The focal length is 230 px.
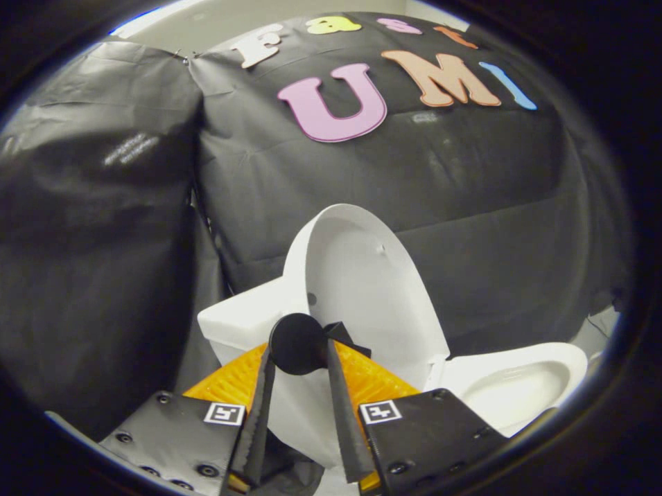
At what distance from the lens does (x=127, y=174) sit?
0.34m

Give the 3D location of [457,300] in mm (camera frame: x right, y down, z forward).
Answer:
(367, 166, 562)

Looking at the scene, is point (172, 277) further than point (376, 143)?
No

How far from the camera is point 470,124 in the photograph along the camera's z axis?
0.47m

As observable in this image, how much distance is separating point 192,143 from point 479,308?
3.495 feet

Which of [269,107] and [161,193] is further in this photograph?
[269,107]

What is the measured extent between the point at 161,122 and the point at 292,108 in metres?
0.41

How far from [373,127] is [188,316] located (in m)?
0.75

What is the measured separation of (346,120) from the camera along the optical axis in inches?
21.93

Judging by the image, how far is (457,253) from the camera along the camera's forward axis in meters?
0.55

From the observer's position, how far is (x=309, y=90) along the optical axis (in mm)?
546

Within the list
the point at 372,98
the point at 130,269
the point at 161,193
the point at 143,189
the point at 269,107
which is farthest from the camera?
the point at 269,107

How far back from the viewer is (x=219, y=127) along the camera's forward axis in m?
0.61

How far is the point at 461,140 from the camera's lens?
49.0 centimetres

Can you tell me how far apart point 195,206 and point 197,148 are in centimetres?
24.1

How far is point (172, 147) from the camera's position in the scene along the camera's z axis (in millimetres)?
476

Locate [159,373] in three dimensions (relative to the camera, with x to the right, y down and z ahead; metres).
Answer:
(-0.351, 0.302, 0.301)

